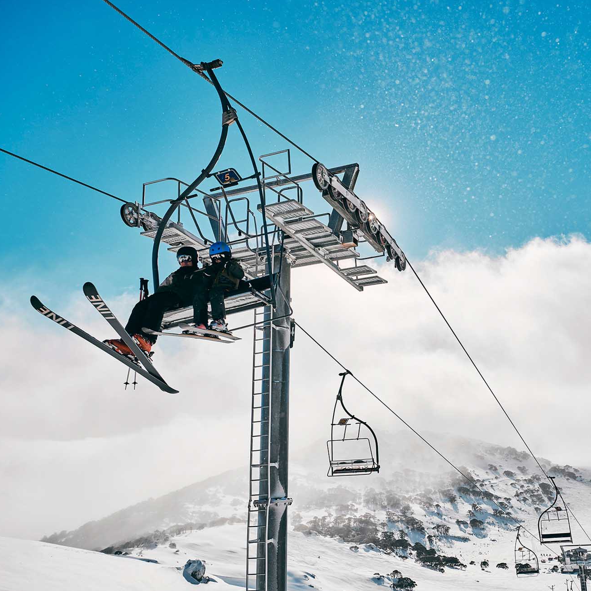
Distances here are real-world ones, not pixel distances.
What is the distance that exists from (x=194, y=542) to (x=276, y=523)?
73.5 meters

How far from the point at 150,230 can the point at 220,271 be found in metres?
3.47

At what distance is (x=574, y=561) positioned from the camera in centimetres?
3207

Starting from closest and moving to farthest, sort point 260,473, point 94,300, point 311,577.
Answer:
1. point 94,300
2. point 260,473
3. point 311,577

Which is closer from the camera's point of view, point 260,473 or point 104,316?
point 104,316

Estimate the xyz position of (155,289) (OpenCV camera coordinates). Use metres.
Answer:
(-1.72, -0.08, 7.74)

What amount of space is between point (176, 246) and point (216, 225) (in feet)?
2.86

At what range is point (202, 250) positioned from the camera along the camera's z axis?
11.8m

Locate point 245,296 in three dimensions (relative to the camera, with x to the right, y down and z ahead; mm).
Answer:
(-707, 9, 8821)

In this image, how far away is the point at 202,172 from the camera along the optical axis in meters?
7.08

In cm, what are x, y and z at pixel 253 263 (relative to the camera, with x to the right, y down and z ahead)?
(-77, -60, 1165)

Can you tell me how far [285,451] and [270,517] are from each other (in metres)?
1.01

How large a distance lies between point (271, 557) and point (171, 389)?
3.12 meters

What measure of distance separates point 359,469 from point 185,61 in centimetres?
718

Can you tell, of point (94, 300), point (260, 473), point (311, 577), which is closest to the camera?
point (94, 300)

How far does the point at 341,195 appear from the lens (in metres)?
9.95

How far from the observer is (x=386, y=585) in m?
77.3

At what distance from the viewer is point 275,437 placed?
10.0 m

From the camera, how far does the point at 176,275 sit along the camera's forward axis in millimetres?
9018

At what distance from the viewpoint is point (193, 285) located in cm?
882

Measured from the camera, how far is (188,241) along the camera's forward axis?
1171 centimetres

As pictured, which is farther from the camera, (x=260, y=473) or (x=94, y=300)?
(x=260, y=473)
